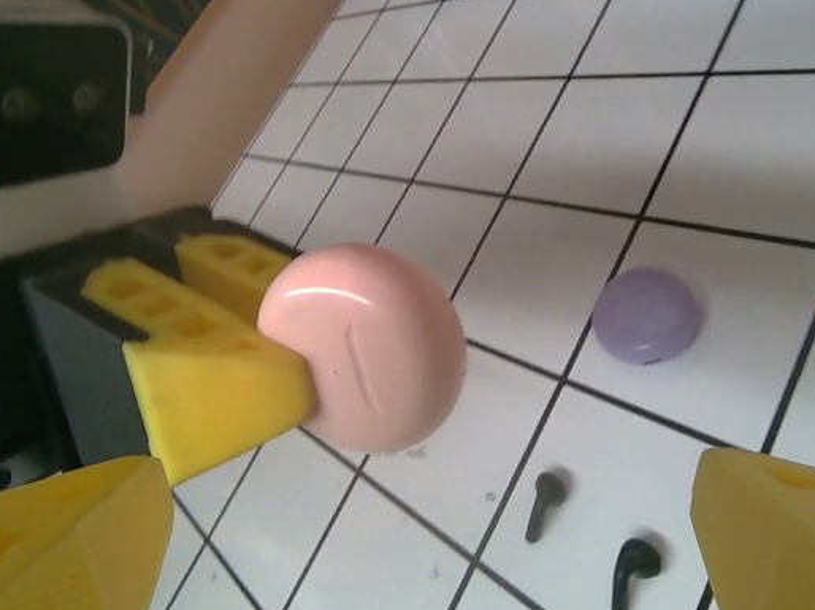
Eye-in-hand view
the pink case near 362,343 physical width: 3.3 cm
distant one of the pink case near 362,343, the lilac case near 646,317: the lilac case
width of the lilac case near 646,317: 4.9 cm
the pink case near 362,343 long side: 4.7 cm
